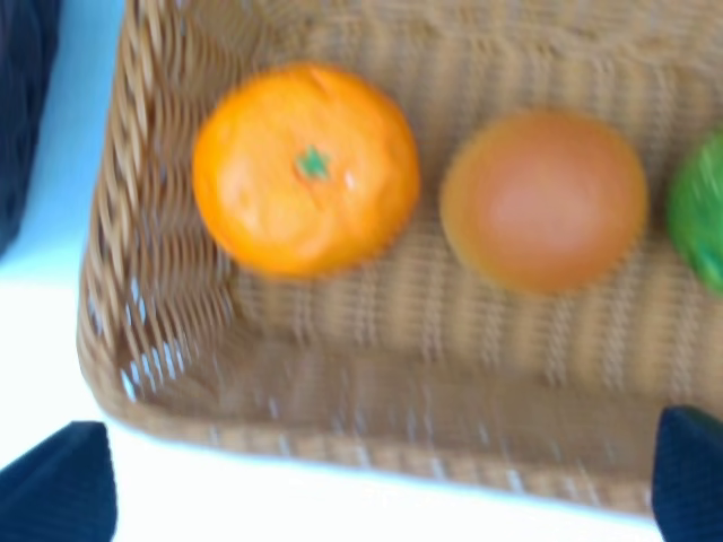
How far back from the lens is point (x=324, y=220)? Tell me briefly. 205 mm.
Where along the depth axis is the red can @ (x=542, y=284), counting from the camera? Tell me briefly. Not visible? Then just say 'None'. None
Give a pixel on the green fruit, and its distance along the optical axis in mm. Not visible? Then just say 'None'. (x=700, y=221), 220 mm
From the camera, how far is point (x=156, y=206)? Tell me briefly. Roughly 217 mm.
